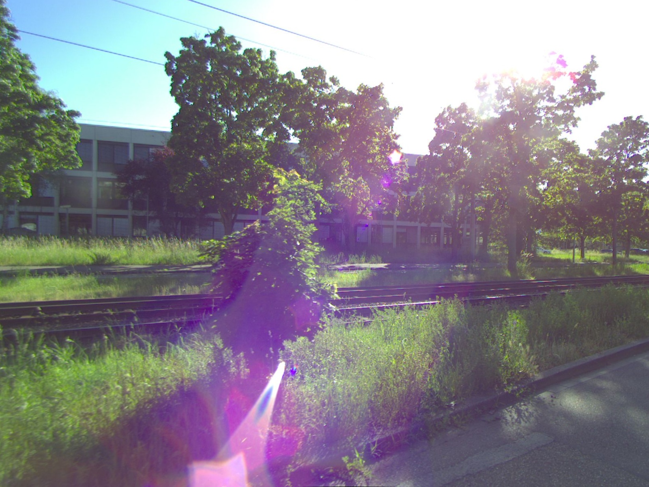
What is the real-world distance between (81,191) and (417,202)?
42.5 meters

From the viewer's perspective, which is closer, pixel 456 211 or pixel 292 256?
pixel 292 256

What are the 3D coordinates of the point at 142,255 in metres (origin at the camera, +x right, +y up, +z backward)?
(-10.70, -0.72, -24.50)

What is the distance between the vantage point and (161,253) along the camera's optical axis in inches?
952

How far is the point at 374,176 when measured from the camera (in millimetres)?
27693

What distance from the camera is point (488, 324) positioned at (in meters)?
5.37

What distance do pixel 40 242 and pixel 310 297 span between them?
31.2 metres

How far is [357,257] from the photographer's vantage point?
31307 mm

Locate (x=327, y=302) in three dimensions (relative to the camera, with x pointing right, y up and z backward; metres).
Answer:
(0.03, -0.56, -3.95)

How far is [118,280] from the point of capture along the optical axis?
12669mm

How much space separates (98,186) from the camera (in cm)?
4698

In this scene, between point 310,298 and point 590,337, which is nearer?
point 310,298

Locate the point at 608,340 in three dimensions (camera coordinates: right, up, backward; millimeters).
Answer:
(4303, -1412, -5752)

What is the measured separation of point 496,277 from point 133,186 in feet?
121

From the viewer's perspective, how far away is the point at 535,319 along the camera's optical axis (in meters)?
5.61

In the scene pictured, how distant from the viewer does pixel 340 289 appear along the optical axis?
13287 mm

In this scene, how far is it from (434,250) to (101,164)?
125ft

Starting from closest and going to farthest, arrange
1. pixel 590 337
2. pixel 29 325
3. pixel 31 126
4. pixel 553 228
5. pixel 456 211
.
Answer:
1. pixel 590 337
2. pixel 29 325
3. pixel 31 126
4. pixel 456 211
5. pixel 553 228

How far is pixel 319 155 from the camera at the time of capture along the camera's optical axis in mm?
14078

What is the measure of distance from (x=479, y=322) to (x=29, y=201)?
52502mm

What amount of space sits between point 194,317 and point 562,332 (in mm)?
6647

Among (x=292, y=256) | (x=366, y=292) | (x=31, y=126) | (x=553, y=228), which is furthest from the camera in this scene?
(x=553, y=228)
